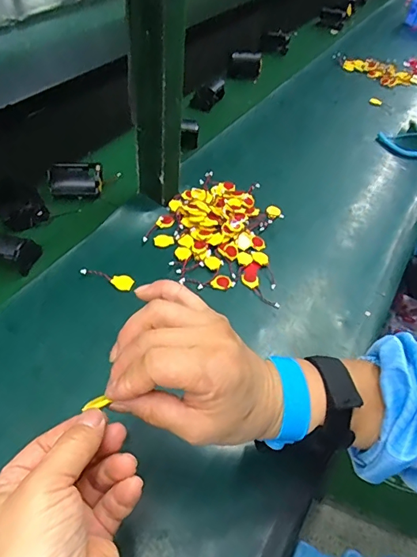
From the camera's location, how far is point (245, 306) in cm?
50.3

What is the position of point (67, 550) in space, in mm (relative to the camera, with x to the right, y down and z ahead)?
(-66, 128, 207)

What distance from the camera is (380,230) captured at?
2.076 ft

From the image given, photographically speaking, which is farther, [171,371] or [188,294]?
[188,294]

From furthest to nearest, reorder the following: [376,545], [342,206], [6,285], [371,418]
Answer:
1. [376,545]
2. [342,206]
3. [6,285]
4. [371,418]

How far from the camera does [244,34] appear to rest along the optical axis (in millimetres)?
1187

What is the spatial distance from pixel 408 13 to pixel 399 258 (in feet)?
4.008

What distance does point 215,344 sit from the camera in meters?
0.267

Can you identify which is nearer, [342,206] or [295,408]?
[295,408]

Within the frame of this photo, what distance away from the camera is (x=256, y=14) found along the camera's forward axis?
1.134 m

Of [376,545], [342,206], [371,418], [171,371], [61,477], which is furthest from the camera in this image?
[376,545]

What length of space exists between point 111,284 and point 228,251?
152 millimetres

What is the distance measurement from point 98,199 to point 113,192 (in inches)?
1.00

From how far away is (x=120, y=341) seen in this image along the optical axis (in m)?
0.299

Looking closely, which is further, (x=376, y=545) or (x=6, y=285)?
(x=376, y=545)

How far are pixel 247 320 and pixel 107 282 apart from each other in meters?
0.164

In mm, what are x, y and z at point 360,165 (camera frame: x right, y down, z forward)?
(267, -198, 770)

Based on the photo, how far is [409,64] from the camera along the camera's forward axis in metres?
1.123

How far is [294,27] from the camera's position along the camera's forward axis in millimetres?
1169

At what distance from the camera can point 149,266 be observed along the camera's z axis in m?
0.526

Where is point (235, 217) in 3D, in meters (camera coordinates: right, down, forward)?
(0.036, -0.083, 0.593)

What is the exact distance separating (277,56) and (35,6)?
133.3 cm

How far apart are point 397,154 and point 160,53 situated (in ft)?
1.668
